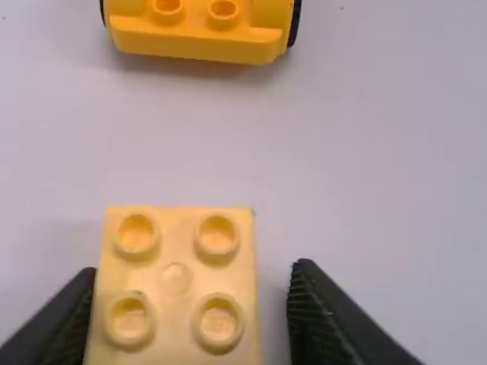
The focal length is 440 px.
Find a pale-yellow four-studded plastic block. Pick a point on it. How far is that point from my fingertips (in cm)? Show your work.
Where the fingertips would meet: at (190, 289), depth ≈ 9.5 cm
Pale-yellow four-studded plastic block: at (175, 338), depth ≈ 8.0 cm
Forward = object depth - fingertip depth = 8.0 - 9.5 = -1.5 cm
Right of the fingertips ≈ -0.3 cm
Down from the fingertips ≈ 0.4 cm
Distance = √(forward² + right² + down²) = √((-1.5)² + (-0.3)² + 0.4²) = 1.6 cm
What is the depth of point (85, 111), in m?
0.135
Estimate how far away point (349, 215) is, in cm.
11.5
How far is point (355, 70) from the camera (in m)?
0.143
